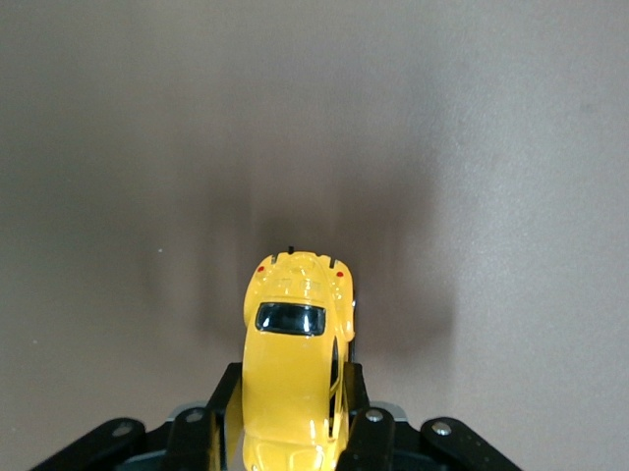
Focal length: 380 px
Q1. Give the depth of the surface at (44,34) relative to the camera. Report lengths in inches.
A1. 6.8

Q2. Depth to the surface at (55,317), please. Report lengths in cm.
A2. 19.6

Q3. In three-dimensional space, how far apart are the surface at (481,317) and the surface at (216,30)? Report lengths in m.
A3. 0.162

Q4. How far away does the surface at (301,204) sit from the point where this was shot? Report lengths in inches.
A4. 6.4

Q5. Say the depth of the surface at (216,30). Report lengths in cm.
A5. 15.8

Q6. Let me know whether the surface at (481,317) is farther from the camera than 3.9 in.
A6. Yes

